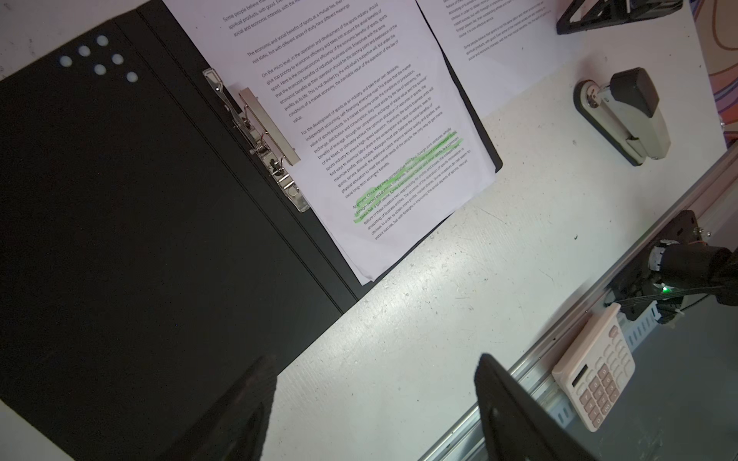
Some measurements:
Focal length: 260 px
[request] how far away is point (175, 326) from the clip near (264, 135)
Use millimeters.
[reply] 178 millimeters
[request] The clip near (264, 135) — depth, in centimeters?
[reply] 23.5 centimeters
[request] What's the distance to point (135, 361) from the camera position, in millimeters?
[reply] 221 millimeters
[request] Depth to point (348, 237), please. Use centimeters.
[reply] 26.7 centimeters
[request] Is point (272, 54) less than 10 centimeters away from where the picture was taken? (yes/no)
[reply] No
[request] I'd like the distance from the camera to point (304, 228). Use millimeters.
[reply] 256 millimeters
